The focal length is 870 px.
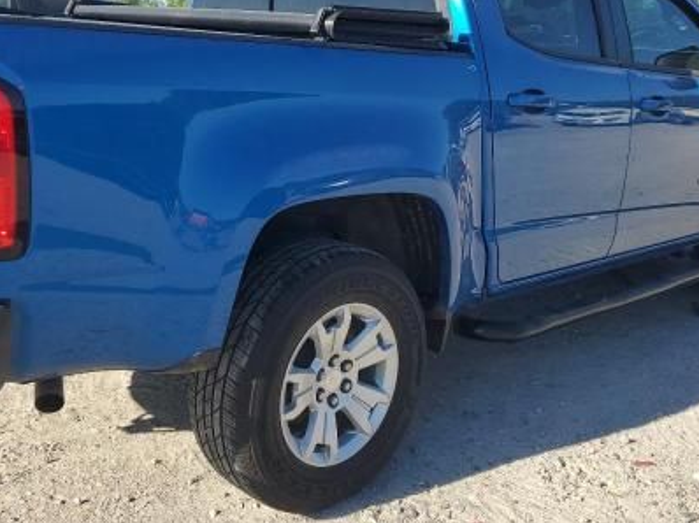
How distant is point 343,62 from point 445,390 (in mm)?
1751

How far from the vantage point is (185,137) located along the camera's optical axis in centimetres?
222

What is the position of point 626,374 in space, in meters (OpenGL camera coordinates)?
(1.28, -0.52, -4.16)

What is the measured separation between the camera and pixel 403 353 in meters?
2.99

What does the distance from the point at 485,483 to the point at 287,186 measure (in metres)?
1.34

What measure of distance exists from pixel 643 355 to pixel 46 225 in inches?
128

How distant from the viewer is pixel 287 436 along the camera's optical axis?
8.86 ft

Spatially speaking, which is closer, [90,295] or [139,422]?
[90,295]

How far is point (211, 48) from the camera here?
7.44 feet

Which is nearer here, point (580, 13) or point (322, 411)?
point (322, 411)

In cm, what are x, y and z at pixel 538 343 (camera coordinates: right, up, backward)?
(96, -41, -451)

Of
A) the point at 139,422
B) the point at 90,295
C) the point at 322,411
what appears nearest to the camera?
the point at 90,295

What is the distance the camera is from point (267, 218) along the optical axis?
2.46m

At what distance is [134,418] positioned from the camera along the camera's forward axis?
3.35 m

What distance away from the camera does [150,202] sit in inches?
86.3

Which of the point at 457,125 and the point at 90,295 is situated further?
the point at 457,125

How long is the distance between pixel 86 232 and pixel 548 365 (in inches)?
106

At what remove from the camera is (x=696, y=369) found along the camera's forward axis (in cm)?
428

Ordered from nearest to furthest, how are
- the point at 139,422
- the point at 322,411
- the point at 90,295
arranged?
the point at 90,295 → the point at 322,411 → the point at 139,422

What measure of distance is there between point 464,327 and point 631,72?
4.62 feet

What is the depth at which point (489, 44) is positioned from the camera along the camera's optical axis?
317 cm

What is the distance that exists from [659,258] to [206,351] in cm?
325

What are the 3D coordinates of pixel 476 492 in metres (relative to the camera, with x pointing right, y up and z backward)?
(0.43, -0.79, -3.04)
